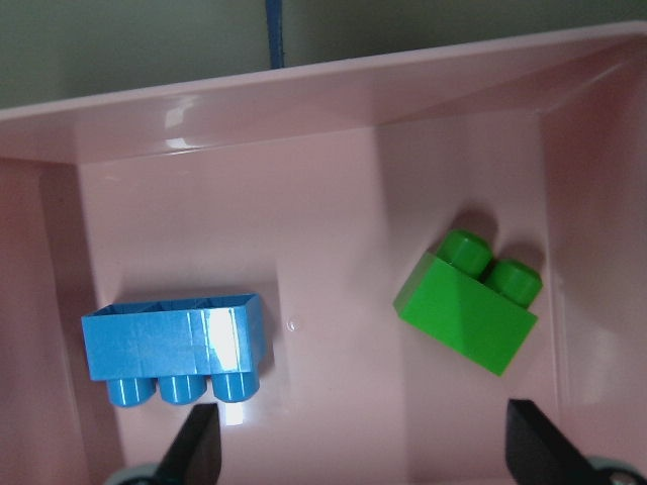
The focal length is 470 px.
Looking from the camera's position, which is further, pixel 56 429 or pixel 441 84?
pixel 56 429

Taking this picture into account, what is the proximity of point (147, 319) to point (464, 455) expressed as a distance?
0.671ft

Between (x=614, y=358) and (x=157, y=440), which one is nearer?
(x=614, y=358)

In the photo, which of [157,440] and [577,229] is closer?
[577,229]

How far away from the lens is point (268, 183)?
276 millimetres

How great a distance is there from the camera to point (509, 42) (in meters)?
0.162

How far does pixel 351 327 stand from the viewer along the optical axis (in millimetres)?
282

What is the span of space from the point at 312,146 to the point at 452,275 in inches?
4.25

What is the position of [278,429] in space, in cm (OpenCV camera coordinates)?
(-3.2, 11.9, 29.3)

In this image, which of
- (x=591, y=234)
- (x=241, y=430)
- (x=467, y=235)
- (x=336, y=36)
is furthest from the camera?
(x=241, y=430)

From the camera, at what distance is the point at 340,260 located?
0.912ft

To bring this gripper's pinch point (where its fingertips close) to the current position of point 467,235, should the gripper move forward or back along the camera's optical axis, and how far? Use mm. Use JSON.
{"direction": "forward", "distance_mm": 88}

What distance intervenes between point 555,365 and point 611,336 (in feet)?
0.221

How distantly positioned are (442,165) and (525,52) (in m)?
0.104

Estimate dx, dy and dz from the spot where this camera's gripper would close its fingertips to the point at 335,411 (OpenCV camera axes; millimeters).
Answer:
(-7, 47, 129)

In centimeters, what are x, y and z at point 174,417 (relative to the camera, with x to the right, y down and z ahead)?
(-9.9, 11.4, 29.7)

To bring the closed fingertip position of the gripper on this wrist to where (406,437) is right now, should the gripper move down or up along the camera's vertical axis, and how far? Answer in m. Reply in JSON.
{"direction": "down", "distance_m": 0.062}

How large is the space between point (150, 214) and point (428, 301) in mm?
172

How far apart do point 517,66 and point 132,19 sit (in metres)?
0.220

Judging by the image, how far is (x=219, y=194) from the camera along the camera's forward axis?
279 millimetres

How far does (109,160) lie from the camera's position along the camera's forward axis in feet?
0.921

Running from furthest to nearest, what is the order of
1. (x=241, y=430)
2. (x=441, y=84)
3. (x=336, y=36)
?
1. (x=241, y=430)
2. (x=336, y=36)
3. (x=441, y=84)

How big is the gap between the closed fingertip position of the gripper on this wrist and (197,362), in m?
0.124

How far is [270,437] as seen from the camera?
0.963 feet

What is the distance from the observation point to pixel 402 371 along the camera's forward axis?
0.928ft

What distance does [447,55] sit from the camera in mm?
165

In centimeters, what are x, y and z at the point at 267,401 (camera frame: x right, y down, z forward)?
(-3.9, 10.1, 29.1)
